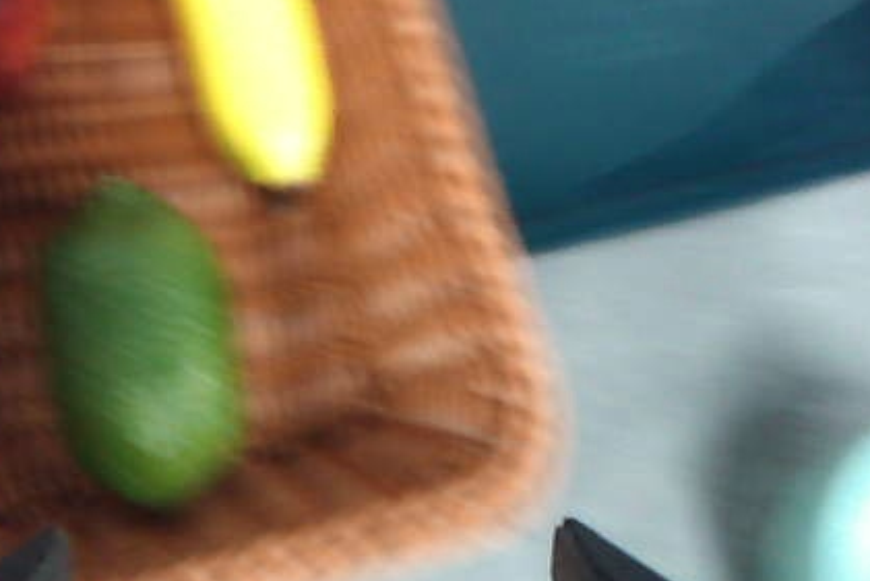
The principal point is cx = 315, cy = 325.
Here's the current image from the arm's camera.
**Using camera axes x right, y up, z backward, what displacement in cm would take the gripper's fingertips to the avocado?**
[-4.4, 2.5, -10.8]

